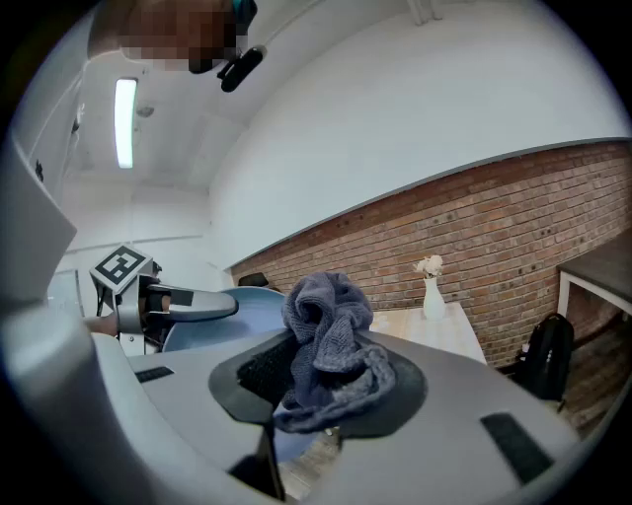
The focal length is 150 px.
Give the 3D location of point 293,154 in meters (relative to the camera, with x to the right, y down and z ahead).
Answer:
(-0.212, -0.908, 1.234)

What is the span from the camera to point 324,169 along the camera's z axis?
105.4 centimetres

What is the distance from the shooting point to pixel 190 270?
2.475 m

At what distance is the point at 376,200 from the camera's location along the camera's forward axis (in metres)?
1.007

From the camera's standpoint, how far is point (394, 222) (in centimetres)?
95.4

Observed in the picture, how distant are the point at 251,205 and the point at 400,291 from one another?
1863 mm

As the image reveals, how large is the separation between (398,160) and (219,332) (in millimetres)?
1066

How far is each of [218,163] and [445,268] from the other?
3782 mm

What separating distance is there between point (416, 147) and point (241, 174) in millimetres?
2158

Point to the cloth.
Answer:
[331,345]

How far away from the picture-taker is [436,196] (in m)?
0.762

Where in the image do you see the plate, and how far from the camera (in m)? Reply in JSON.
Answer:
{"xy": [259, 321], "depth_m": 0.231}

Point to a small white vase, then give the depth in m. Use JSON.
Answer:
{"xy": [433, 293], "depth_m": 0.591}

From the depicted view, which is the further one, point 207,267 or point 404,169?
point 207,267

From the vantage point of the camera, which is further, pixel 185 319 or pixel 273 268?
pixel 273 268

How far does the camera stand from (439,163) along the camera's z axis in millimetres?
601

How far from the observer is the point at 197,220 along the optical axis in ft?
8.967

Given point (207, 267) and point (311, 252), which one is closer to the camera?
point (311, 252)

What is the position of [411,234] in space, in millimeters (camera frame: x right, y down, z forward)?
(630, -118, 894)

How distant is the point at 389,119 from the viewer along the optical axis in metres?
0.706
